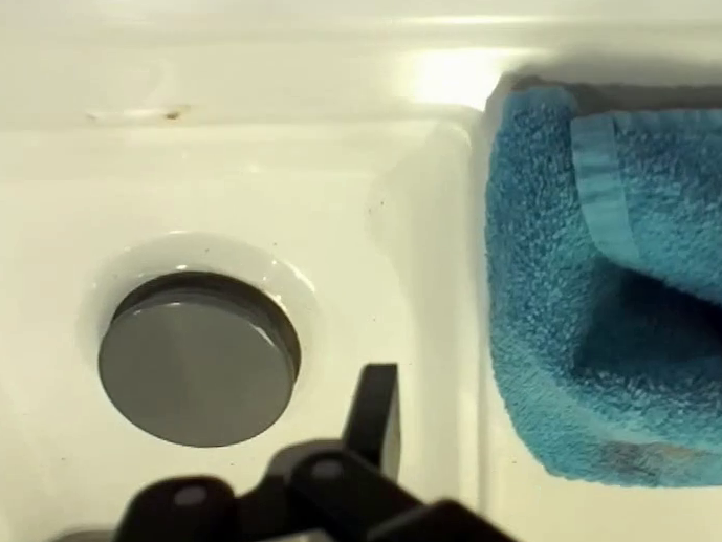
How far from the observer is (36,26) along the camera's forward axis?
0.266 m

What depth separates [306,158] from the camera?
0.988ft

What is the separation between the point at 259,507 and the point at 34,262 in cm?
25.2

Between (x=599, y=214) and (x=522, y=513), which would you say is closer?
(x=599, y=214)

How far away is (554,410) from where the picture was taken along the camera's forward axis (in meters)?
0.265

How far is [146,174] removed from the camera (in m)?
0.310

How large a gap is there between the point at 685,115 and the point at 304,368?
0.201 m

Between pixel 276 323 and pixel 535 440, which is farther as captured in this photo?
pixel 276 323

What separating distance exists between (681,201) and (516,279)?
5.8cm

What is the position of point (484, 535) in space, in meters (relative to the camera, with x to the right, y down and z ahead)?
(0.015, 0.032, 0.090)

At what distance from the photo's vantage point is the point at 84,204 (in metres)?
0.320

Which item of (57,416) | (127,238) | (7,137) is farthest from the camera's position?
(57,416)

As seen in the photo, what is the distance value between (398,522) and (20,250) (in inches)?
10.97

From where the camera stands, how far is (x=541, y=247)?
0.803 ft

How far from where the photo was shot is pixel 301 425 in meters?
0.377

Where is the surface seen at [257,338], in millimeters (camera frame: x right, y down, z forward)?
(-42, 28, 325)

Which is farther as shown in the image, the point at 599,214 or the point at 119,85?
the point at 119,85

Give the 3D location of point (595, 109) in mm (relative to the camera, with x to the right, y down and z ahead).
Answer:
(85, -59, 273)

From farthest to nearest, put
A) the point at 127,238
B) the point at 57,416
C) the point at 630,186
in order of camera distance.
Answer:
the point at 57,416, the point at 127,238, the point at 630,186

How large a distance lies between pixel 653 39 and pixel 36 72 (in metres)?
0.210

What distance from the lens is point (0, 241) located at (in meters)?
0.330

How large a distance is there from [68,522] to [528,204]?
30.6 centimetres

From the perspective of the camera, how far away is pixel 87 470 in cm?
39.8
